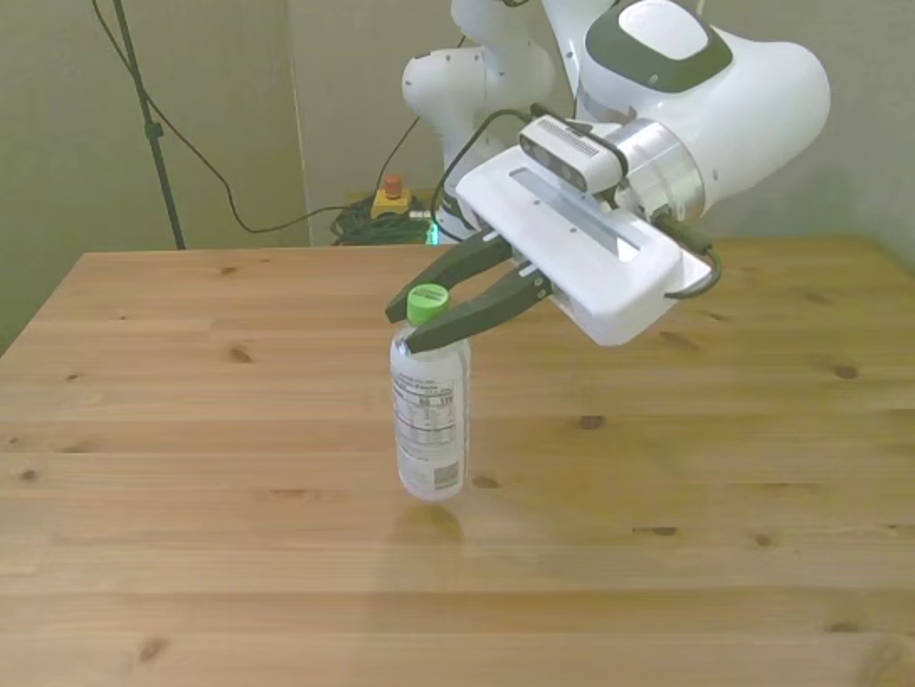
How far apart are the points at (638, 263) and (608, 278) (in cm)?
2.1
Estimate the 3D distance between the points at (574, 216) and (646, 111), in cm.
9.4
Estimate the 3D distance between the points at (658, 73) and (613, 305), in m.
0.18
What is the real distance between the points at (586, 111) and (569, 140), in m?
0.06
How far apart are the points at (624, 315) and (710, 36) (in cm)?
22.2
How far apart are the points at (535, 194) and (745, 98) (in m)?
0.15
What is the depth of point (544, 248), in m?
0.45
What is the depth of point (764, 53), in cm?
46.1
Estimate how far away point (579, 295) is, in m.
0.41
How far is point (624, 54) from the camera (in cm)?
47.3
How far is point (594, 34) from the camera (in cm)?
49.5
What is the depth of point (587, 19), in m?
0.64
